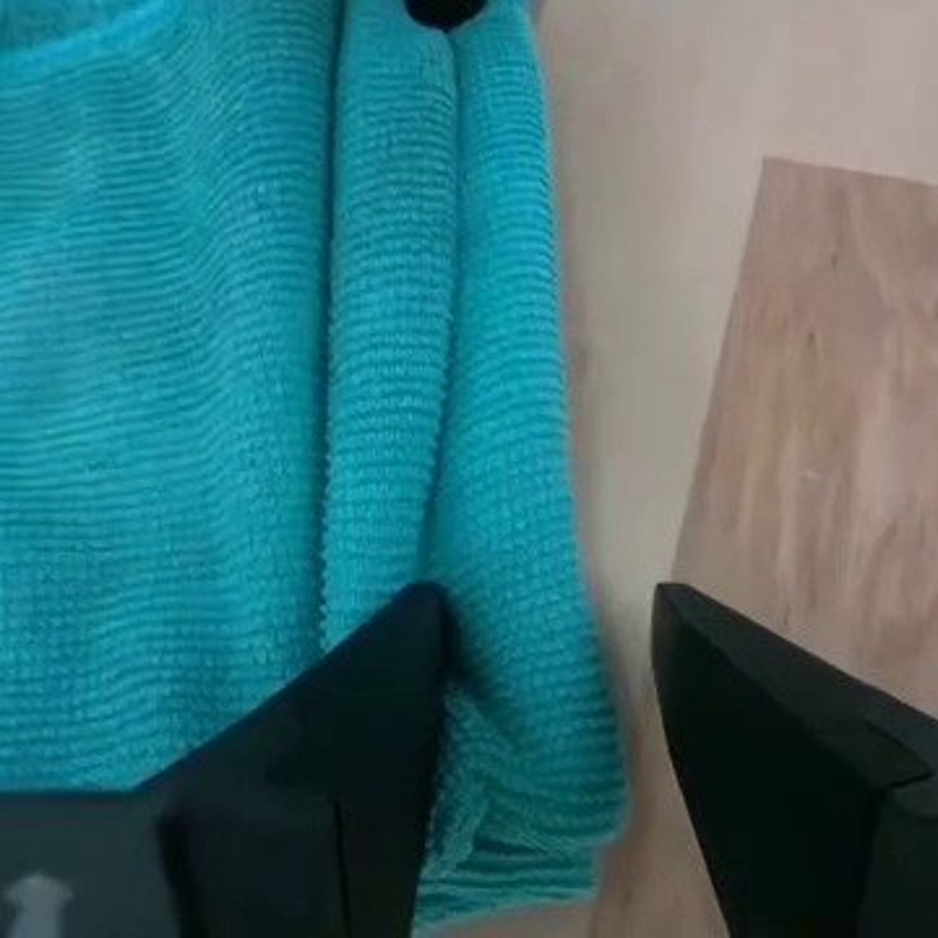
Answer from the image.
does the gripper need to shift right to line up with the teal towel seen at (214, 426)
Yes or no?
Answer: no
